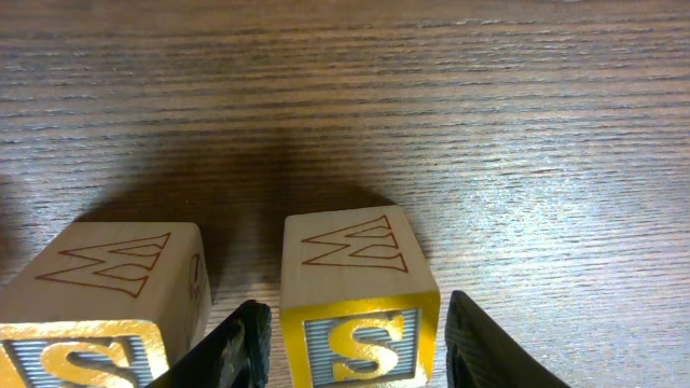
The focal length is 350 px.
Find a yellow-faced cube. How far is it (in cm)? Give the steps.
Position in the image: (360, 300)
Edge pixels: (281, 297), (439, 296)
Apparent size = √((439 - 281)² + (297 - 296)²) = 158 px
Physical size ≈ 2.9 cm
Depth = focal length · physical size / apparent size = 350 · 2.9 / 158 = 6.4 cm
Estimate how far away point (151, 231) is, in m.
0.081
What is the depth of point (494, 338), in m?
0.062
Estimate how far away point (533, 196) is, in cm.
9.4
